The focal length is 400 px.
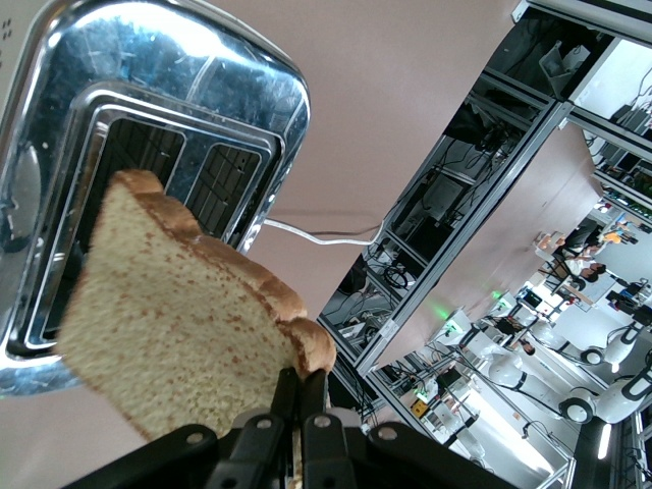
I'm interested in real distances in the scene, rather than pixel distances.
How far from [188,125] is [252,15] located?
23.4cm

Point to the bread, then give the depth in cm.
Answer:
(174,347), 16.6 cm

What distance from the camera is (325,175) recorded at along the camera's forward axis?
1.916 feet

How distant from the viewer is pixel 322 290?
32.23 inches

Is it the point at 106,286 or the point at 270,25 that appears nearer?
the point at 106,286

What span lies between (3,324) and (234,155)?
0.475ft

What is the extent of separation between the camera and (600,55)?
111.0 centimetres

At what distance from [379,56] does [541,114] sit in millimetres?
898

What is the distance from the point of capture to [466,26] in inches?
22.73

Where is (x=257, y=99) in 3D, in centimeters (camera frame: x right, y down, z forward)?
(-3.7, -7.7, 20.5)

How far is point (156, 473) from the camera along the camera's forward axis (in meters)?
0.095

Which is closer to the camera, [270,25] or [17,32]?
[17,32]

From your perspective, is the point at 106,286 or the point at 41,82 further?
the point at 106,286

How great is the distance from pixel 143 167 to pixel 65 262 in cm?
6.0

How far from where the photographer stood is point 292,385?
0.143 meters

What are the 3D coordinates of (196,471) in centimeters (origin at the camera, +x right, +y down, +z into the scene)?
(-3.5, 6.0, 10.5)

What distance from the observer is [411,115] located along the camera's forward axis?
628 millimetres

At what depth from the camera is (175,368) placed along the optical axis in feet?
0.546
